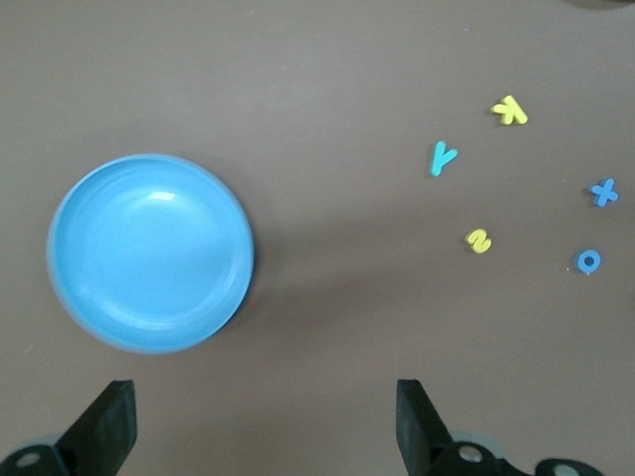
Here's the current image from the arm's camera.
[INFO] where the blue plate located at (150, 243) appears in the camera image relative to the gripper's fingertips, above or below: above
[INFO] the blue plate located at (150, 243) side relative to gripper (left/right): left
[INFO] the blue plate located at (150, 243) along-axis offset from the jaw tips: 11.3 in
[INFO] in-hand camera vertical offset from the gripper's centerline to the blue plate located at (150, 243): 0.6 in up
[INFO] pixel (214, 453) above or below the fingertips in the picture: below
